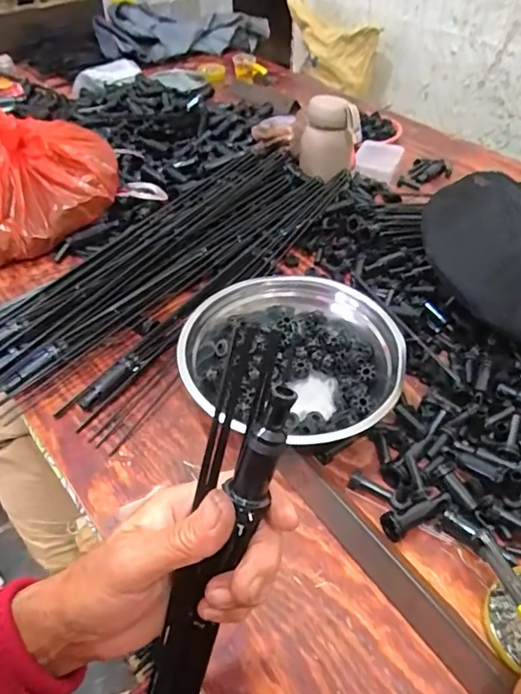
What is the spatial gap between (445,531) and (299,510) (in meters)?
0.13

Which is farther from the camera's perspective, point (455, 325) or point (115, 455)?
point (455, 325)

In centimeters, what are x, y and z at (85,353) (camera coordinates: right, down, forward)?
(-19.3, 0.8, 57.1)

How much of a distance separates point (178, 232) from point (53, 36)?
2.899 ft

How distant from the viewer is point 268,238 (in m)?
0.70

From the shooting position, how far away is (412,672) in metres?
0.35

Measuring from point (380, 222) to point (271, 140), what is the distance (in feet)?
0.83

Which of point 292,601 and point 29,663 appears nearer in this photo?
point 29,663

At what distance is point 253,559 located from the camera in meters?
0.24

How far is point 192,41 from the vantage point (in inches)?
53.58

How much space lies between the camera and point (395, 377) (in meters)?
0.49

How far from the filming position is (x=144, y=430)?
1.671 ft

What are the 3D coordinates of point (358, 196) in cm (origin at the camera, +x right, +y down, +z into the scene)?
(15.7, -23.8, 81.7)

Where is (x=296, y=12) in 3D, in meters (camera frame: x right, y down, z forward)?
(0.157, -1.439, 2.257)

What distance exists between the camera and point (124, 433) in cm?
50.9

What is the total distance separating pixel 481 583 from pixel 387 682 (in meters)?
0.11

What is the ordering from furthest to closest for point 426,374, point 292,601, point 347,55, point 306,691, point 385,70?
point 385,70 → point 347,55 → point 426,374 → point 292,601 → point 306,691

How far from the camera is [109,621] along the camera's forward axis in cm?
24.6

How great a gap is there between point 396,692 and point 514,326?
37.3cm

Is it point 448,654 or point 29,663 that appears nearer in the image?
point 29,663

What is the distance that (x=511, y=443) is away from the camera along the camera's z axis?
17.97 inches

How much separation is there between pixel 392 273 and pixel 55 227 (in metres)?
0.45

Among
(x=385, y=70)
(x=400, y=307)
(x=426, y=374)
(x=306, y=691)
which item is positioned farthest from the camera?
(x=385, y=70)
